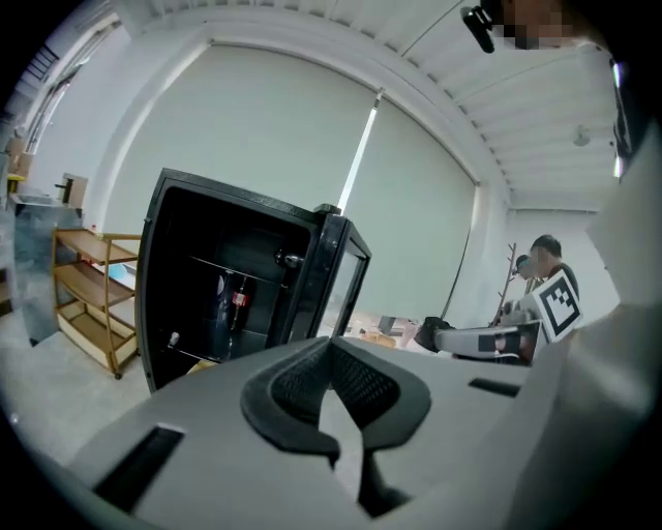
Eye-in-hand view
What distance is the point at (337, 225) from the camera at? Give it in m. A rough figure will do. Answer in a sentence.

The point at (337, 225) sits 0.24m from the camera.

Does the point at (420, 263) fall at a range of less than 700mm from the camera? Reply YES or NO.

NO

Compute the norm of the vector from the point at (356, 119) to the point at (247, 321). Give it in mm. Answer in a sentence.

The straight-line distance between the point at (356, 119) and the point at (247, 321) is 1559mm.

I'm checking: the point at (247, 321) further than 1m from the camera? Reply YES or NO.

NO

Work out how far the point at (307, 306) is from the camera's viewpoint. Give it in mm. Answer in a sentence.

The point at (307, 306) lies at roughly 251mm from the camera.

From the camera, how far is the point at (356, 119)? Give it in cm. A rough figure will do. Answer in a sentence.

The point at (356, 119) appears at a camera distance of 100cm.

